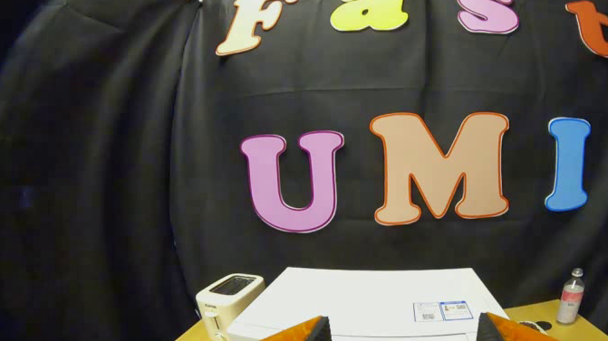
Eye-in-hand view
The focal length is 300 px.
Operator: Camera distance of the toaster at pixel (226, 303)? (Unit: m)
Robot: That's 0.604 m.
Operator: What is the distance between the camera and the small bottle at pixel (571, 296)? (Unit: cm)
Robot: It's about 38.7 cm away.
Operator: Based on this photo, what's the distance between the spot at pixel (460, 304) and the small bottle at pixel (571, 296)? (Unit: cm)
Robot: The distance is about 39.0 cm.
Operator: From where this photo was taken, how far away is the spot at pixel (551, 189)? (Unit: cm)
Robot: 54.8 cm or so.
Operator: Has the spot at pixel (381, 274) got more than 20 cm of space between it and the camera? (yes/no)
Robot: yes
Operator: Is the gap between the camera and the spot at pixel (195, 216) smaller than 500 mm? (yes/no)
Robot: no
